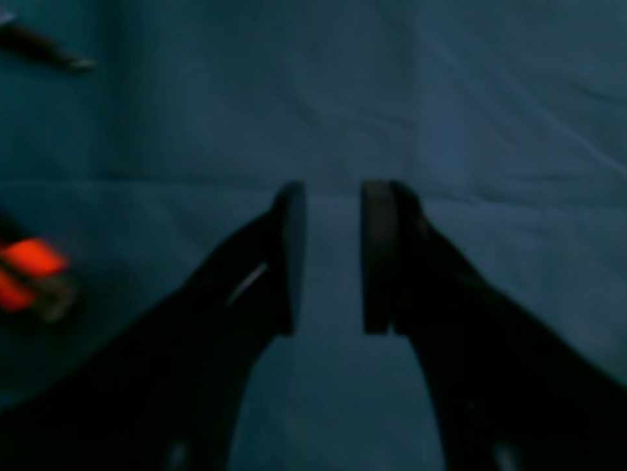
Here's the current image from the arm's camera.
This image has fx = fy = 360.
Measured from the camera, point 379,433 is eighteen centimetres away.
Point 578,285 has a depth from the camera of eighteen centimetres.
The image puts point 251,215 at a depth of eighteen centimetres.
